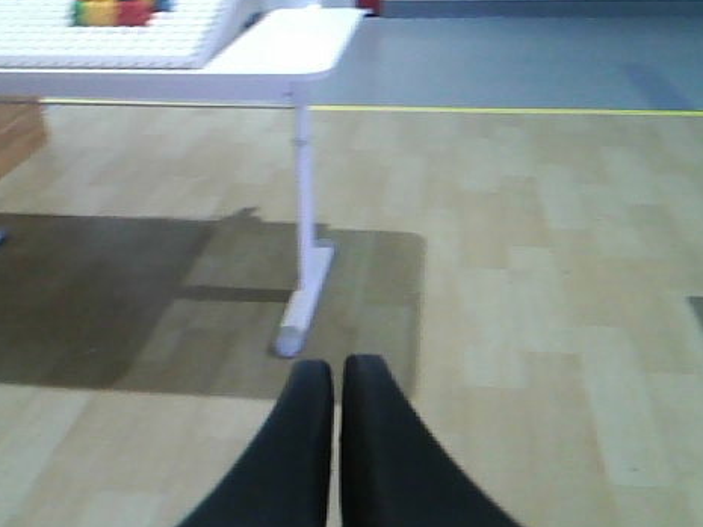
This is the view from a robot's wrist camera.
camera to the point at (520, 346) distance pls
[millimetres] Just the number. 1674
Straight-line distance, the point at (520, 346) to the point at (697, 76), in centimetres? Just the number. 236.2
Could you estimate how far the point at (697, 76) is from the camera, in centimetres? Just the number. 342.0
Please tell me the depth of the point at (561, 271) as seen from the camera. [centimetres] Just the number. 195.2
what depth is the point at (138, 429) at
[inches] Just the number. 58.1
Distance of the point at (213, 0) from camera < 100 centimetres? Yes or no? No
